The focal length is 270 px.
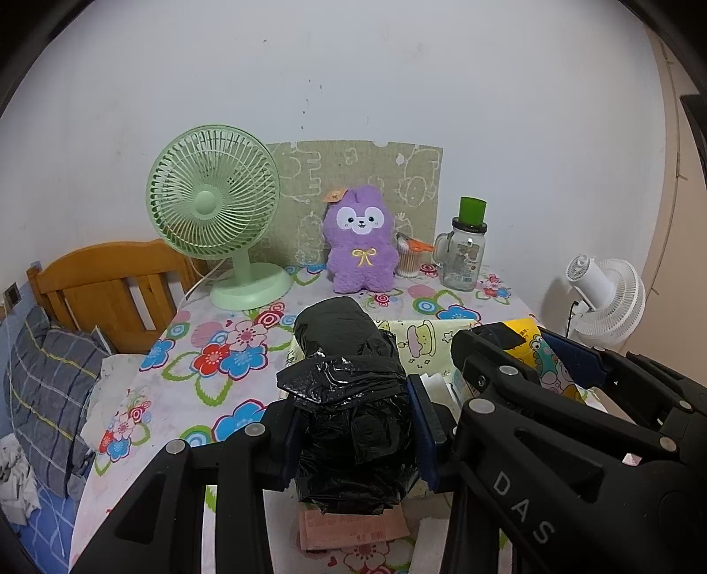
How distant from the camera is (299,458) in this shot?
0.085 meters

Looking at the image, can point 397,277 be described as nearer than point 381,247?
No

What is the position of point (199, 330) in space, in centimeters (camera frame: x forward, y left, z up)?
(41.3, 27.2, -3.7)

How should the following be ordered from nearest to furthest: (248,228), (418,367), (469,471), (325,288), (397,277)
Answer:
(469,471)
(418,367)
(248,228)
(325,288)
(397,277)

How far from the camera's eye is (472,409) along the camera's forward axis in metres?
0.060

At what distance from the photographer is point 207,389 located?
1.013ft

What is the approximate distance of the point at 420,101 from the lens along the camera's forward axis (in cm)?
43.9

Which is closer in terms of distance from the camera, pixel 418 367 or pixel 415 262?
pixel 418 367

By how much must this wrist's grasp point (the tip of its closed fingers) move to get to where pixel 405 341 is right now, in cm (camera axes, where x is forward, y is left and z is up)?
(15.2, -5.2, 0.0)

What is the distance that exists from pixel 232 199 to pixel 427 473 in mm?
383

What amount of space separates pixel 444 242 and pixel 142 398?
59.7 cm

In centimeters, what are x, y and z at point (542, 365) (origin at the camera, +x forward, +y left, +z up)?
(10.5, -8.8, -2.7)

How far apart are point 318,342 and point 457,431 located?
0.064 metres

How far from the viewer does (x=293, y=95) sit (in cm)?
41.7

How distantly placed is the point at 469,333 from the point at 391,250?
411mm

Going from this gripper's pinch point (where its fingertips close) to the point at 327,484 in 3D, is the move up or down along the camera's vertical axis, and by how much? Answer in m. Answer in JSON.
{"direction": "down", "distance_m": 0.027}

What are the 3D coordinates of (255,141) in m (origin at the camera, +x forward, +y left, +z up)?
(0.305, 0.139, 0.231)

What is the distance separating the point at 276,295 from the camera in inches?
19.55

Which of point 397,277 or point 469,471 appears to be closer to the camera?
point 469,471

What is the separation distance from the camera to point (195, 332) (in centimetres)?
40.6

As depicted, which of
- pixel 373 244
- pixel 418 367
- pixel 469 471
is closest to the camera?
pixel 469 471

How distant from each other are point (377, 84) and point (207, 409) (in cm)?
64.1

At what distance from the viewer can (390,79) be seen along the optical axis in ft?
1.341

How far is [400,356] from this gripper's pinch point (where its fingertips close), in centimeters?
16.8

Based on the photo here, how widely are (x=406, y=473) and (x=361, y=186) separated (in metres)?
0.550

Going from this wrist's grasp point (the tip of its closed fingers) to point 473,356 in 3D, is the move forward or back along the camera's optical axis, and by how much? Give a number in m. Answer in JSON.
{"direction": "back", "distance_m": 0.025}

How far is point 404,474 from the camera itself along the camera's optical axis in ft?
0.278
